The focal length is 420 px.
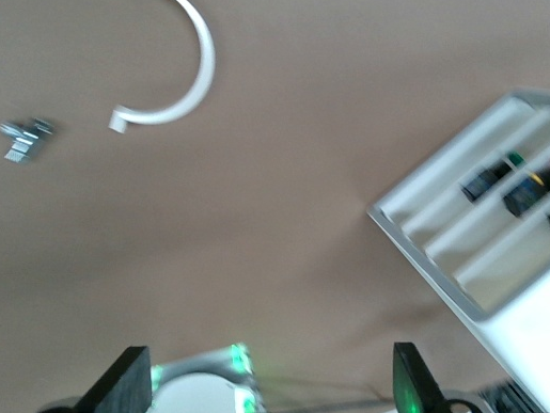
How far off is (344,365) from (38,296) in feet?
1.637

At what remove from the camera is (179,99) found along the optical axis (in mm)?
523

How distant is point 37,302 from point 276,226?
35.1cm

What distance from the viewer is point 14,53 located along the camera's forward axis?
0.480m

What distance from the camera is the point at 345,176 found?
596 millimetres

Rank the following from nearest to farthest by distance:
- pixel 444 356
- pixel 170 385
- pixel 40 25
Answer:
pixel 40 25
pixel 170 385
pixel 444 356

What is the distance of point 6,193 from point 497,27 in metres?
0.682

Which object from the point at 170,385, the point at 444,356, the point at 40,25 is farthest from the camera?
the point at 444,356

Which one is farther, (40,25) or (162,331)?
(162,331)

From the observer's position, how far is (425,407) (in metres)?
0.112

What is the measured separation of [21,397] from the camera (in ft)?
2.160

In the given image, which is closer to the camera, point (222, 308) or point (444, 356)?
point (222, 308)

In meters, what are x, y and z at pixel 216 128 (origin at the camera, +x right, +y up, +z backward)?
(-0.076, 0.102, -0.544)

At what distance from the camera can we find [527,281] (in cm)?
34.6

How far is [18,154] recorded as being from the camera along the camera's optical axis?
0.510m

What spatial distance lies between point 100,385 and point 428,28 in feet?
1.838

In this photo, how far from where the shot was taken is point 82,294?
1.992 ft

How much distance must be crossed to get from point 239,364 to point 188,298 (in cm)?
15.3

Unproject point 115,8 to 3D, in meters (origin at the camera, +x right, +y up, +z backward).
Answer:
(-0.181, 0.227, -0.475)

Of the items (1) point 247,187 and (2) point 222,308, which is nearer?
(1) point 247,187

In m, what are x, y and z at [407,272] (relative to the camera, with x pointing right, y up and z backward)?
(0.220, -0.110, -0.678)

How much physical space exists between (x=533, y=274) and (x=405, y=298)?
0.365 meters

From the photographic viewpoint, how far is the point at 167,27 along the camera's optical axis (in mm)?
490
